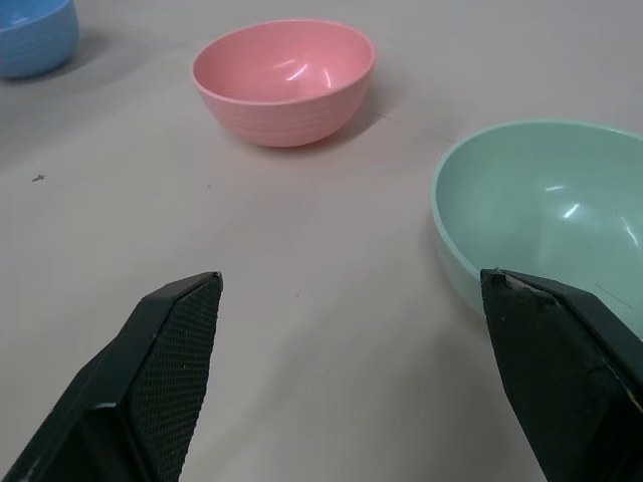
Checking: how far is the pink bowl at (283,81) from my camera right now?
A: 0.54 meters
B: 0.33 meters
C: 0.88 meters
Answer:
B
If I'm looking through this camera, how far away is the green bowl at (549,216)?
A: 0.07 meters
B: 0.22 meters
C: 0.13 meters
D: 0.39 meters
Answer:
B
Is the separation between point (603,320) and the camera under 0.1 meters?
A: No
B: Yes
Answer:
B
Identify the one closer to the camera: point (279,185) or point (435,374).
A: point (435,374)
B: point (279,185)
Answer:
A
Give the depth of point (550,445) relative to the camera.
A: 0.13 meters
B: 0.07 meters
Answer:
B
What is the depth value of point (156,383)?
A: 0.04 meters
B: 0.10 meters
C: 0.06 meters
D: 0.03 meters
Answer:
C
